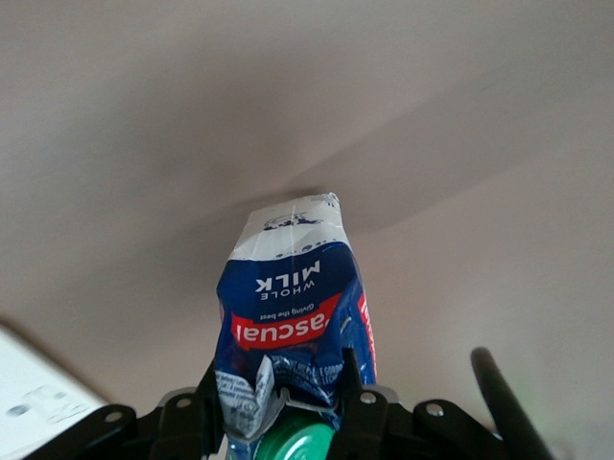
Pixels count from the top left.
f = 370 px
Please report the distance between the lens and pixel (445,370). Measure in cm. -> Around 49.0 centimetres.
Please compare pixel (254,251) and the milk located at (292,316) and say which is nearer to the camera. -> Closer: the milk located at (292,316)
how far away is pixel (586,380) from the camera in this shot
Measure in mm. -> It's roughly 523 millimetres from the lens.
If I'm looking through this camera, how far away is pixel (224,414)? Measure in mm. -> I'd say 125 millimetres.
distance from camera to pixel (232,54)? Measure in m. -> Approximately 0.282 metres.
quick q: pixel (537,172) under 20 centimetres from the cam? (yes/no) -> No
